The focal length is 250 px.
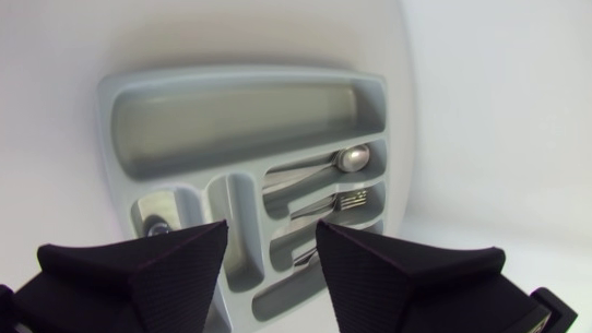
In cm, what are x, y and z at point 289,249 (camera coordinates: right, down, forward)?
(-0.6, 10.2, 29.4)

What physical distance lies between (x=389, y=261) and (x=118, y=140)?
0.658 ft

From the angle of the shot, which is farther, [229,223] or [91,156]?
[229,223]

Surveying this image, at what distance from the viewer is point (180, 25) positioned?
0.619 feet

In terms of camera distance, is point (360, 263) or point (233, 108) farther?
point (233, 108)

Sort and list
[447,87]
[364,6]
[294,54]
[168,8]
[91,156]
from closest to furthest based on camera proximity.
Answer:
[91,156], [168,8], [294,54], [364,6], [447,87]

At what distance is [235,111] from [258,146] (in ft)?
0.14

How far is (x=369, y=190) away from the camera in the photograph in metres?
0.39

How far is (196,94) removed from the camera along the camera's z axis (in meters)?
0.21

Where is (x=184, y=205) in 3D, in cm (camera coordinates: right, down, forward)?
(-9.9, 3.6, 20.3)

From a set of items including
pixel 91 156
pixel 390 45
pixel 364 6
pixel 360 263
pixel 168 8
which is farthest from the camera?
pixel 390 45

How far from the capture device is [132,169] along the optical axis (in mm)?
168

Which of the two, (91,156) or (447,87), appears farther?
(447,87)

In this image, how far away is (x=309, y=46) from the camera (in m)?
0.31

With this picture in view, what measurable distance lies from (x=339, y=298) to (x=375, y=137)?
0.27 metres

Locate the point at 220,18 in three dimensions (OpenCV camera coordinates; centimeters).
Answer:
(-7.5, -15.4, 21.5)

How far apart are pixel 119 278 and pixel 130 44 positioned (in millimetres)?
208

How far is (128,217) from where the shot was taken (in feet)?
0.51

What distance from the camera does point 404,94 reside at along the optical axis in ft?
1.76

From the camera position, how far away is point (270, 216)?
0.24 metres

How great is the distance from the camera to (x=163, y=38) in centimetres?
18.0

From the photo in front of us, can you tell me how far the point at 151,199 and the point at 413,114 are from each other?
60.7 centimetres

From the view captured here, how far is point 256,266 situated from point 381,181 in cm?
22.8
